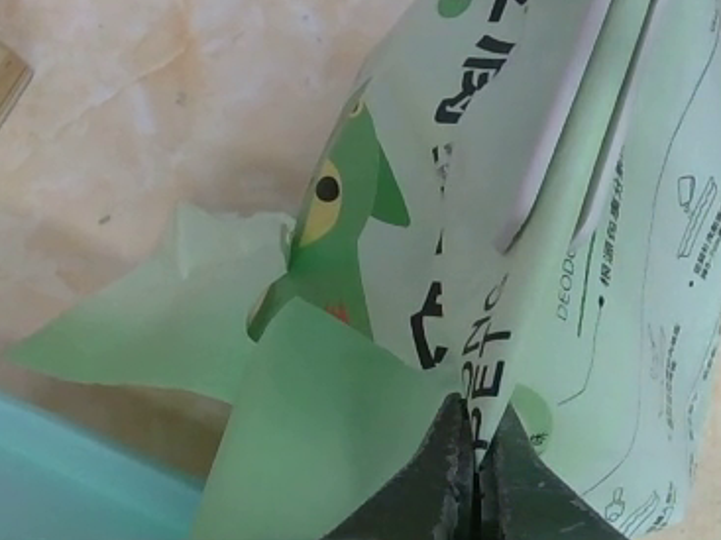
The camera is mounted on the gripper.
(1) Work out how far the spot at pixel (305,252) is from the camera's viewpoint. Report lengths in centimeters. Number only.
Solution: 22.0
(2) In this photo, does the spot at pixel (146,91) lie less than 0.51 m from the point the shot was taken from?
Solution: Yes
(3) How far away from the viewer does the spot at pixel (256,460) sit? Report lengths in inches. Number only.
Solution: 5.9
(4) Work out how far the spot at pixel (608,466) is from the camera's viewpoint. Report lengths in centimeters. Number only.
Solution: 17.1
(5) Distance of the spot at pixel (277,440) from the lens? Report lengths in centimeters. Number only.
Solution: 15.1
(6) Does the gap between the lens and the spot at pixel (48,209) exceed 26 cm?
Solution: Yes
